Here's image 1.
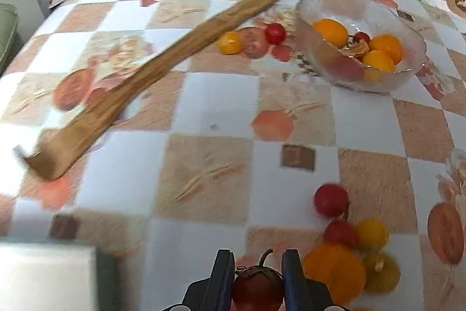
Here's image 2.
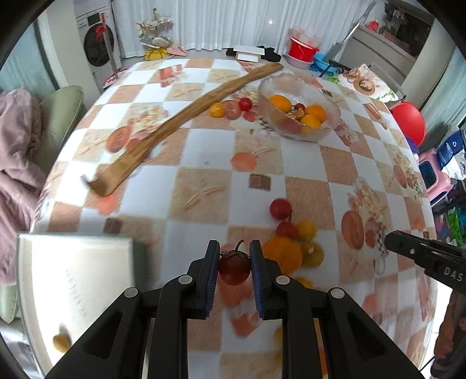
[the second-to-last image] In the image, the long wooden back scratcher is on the left.
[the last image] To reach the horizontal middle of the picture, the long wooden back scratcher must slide right.
